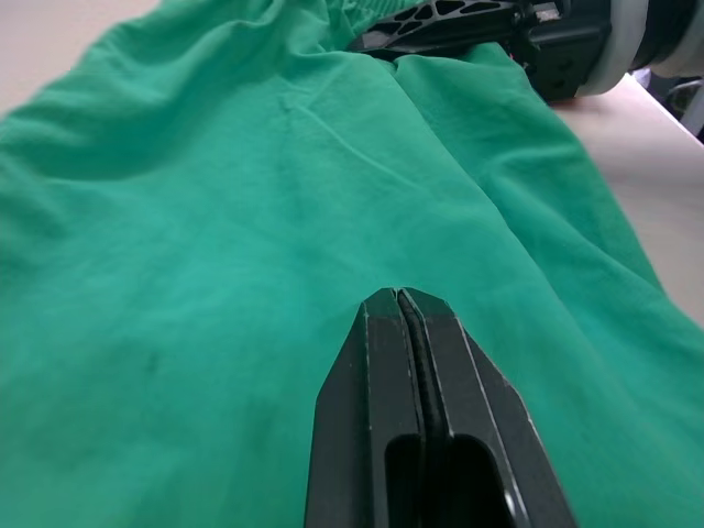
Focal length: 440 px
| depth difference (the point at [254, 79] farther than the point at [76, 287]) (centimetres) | 7.9 |
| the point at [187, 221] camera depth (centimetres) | 13.5 |
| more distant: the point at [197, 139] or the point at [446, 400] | point at [197, 139] |
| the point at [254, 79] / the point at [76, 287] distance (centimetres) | 12.1 |
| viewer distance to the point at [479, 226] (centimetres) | 11.8 |
